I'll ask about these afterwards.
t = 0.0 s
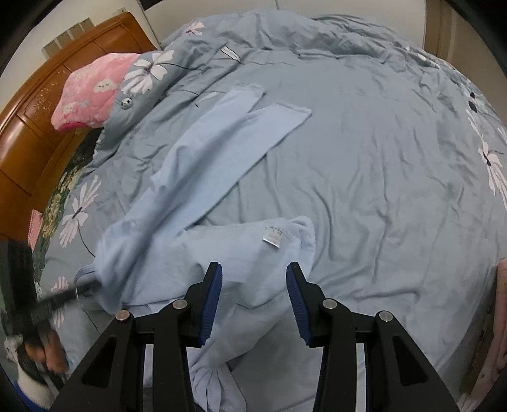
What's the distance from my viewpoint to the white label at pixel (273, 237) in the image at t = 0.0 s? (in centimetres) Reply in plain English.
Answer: Looks like 18.8 cm.
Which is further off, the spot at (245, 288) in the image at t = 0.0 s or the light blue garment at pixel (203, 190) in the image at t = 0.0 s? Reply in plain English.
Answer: I'd go with the light blue garment at pixel (203, 190) in the image at t = 0.0 s.
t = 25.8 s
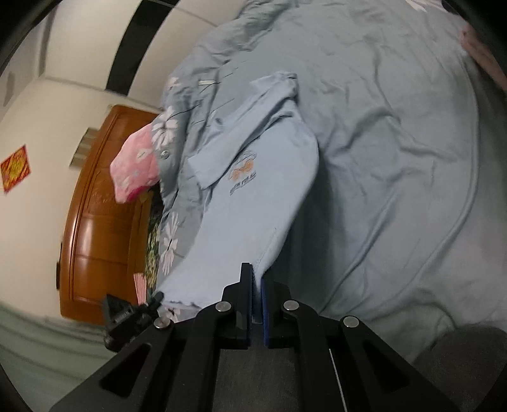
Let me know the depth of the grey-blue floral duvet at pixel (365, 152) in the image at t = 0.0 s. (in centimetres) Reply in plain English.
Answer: Depth: 24.5 cm.
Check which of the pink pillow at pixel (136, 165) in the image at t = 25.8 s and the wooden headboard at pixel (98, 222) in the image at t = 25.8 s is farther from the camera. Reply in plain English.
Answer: The wooden headboard is farther.
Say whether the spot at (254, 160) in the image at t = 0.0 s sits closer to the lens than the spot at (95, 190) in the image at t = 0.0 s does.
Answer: yes
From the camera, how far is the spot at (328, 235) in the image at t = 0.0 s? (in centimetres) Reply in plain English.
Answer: Estimated at 21.4 cm.
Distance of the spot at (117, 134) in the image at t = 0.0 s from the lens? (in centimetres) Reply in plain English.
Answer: That's 40.5 cm.
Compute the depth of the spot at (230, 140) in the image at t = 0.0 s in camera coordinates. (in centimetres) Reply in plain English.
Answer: The depth is 31.1 cm.
